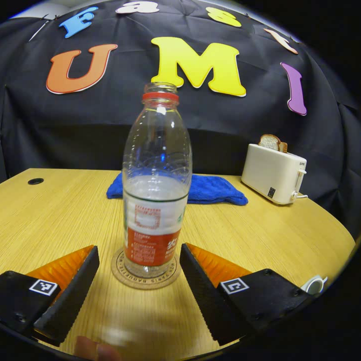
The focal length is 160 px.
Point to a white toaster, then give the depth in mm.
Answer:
(273,173), 400 mm

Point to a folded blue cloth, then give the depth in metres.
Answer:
[218,189], 0.404 metres

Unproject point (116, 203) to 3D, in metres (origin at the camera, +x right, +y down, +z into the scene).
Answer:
(-0.133, 0.055, 0.314)

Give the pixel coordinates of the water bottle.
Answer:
(156,180)

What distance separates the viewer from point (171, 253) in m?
0.146

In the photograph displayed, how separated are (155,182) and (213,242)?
7.07 inches

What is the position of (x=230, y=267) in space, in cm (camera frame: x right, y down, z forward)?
(4.4, 7.5, 10.6)

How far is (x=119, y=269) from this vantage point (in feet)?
0.496

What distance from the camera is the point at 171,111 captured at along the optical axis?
11.4cm

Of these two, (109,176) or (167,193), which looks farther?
(109,176)

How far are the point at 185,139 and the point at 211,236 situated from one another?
0.200m

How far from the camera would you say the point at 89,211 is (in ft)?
0.866

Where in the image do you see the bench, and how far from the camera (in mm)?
(23,220), 175 mm

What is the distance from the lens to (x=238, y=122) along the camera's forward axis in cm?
50.2

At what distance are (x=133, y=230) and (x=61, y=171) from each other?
502 millimetres

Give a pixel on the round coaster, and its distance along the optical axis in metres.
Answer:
(146, 283), 0.140 metres

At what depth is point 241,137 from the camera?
524 millimetres

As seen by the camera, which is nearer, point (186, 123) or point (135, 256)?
point (135, 256)

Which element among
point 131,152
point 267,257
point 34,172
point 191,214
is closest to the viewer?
point 131,152

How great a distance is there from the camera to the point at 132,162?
11.5 centimetres

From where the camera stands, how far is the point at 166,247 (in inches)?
5.28

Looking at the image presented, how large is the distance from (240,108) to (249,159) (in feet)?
0.660
